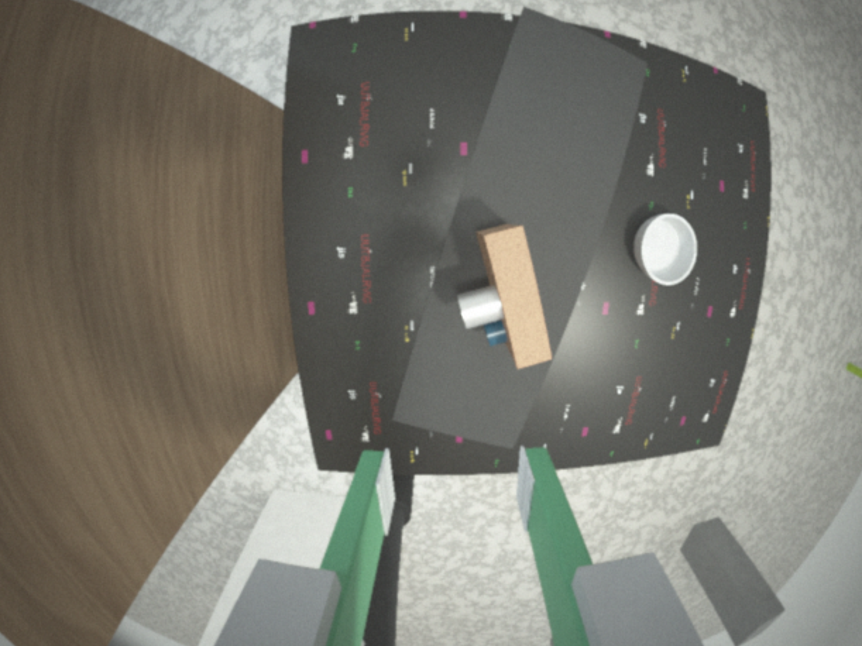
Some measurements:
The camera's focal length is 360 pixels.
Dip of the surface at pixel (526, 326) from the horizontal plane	0°
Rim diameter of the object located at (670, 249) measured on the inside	10 centimetres
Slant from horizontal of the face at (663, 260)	0°
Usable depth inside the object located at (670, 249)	3 centimetres
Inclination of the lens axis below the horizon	73°
